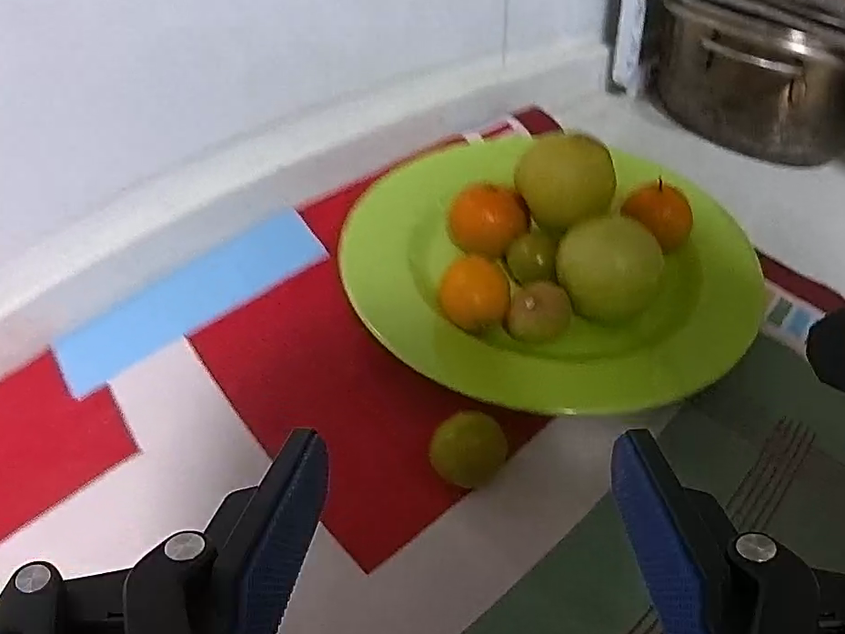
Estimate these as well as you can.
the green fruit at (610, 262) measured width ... 4.7 cm
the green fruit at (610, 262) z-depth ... 23.6 cm
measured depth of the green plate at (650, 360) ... 23.3 cm
